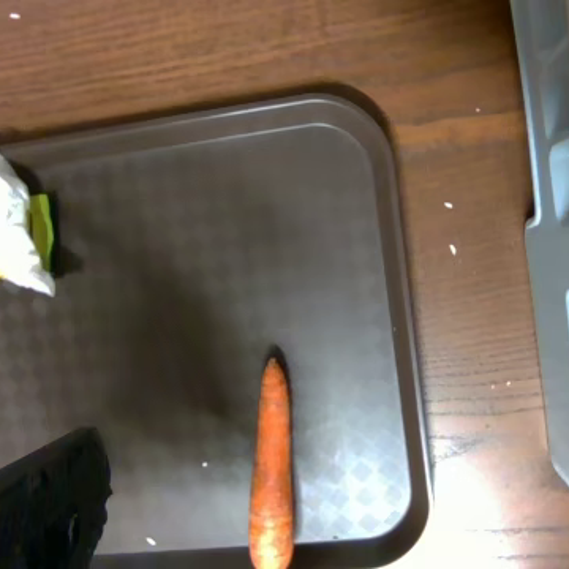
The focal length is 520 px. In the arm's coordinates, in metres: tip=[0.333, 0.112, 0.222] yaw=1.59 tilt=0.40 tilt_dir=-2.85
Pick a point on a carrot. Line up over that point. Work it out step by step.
Carrot: at (271, 528)
Spot straight below the gripper: (386, 321)
Offset right in the picture ≈ -0.068 m
Offset up in the picture ≈ -0.127 m
Picture right, in the arm's axes = (cos(yaw), sin(yaw)) = (cos(1.59), sin(1.59)) = (-0.019, 1.000)
Picture up, in the arm's axes = (-sin(yaw), cos(yaw)) = (-1.000, -0.019)
Move = offset right × picture right + offset up × picture up = -0.068 × (-0.019, 1.000) + (-0.127) × (-1.000, -0.019) = (0.128, -0.066) m
Target = tip + move = (0.333, 0.112) + (0.128, -0.066) = (0.461, 0.046) m
Length of the move = √(0.128² + (-0.066)²) = 0.144 m
Lined up already (within 0.02 m)? 0.144 ≥ 0.02, so no
